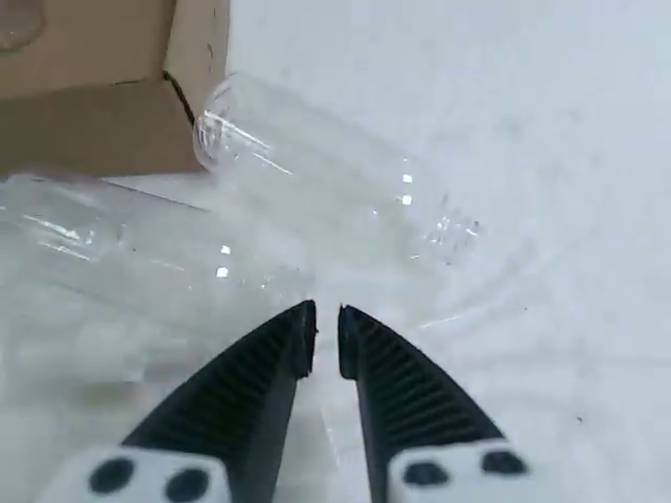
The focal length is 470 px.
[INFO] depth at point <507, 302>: 177 mm.
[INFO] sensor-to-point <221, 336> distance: 174 mm.
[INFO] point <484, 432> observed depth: 87 mm.
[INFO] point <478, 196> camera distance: 197 mm.
